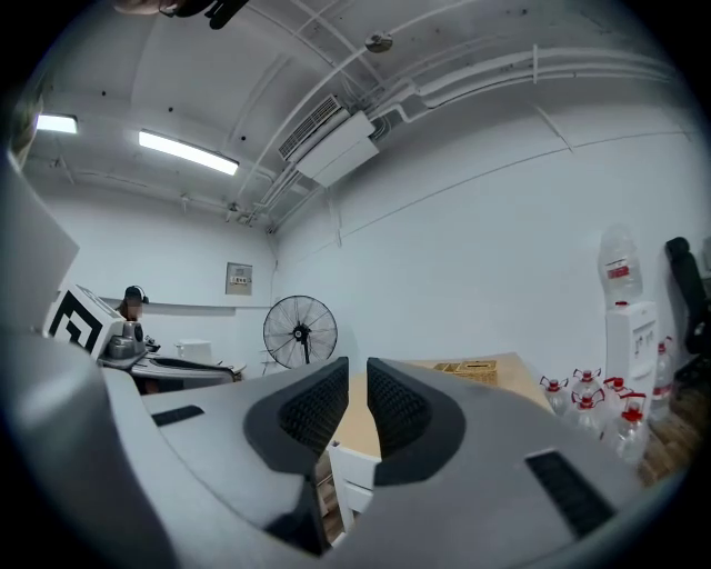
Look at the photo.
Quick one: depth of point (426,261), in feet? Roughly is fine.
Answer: 5 feet.
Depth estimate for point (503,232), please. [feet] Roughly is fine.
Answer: 3 feet.
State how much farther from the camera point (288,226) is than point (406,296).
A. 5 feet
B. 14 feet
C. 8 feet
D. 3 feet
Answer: A
